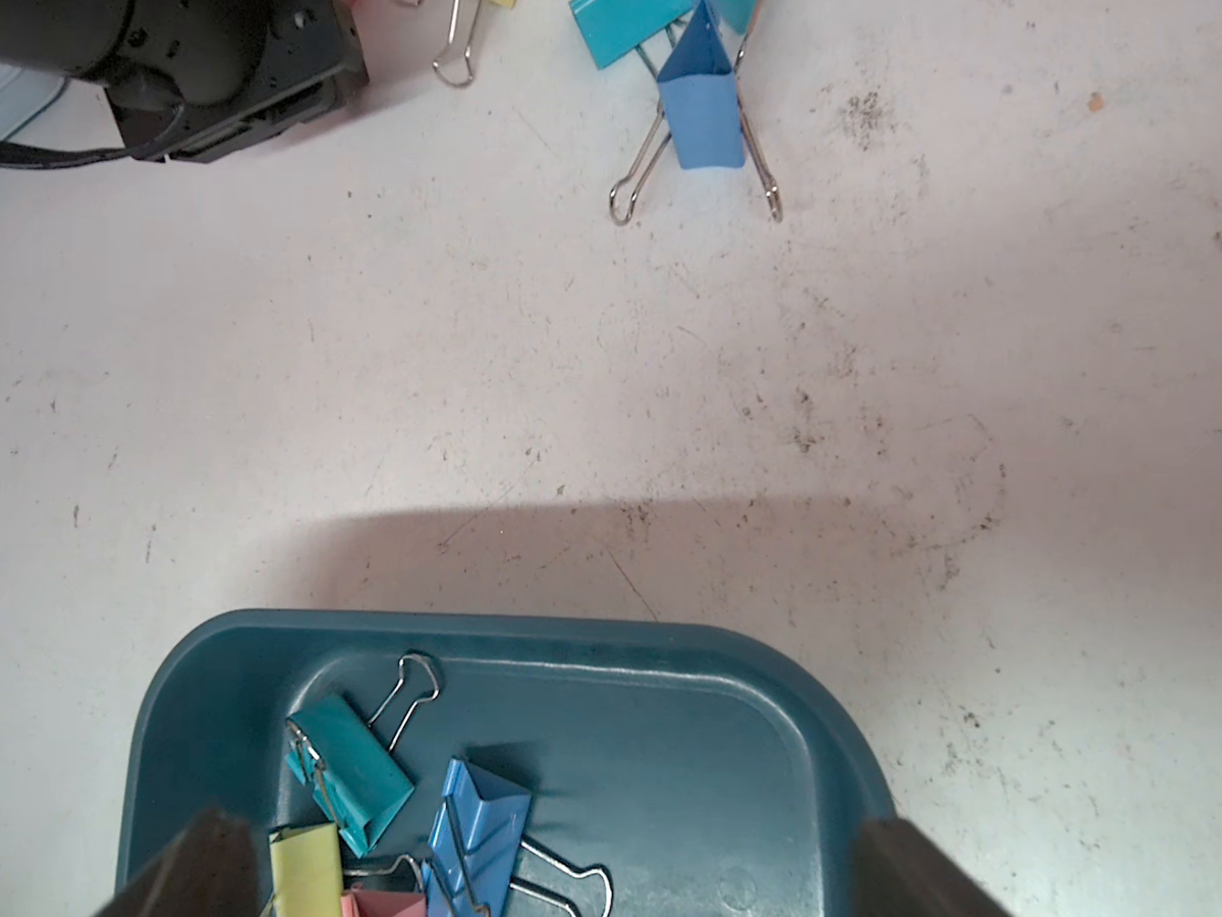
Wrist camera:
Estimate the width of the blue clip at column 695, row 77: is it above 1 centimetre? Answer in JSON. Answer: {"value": true}
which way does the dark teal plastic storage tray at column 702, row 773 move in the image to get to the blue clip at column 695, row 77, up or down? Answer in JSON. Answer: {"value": "up"}
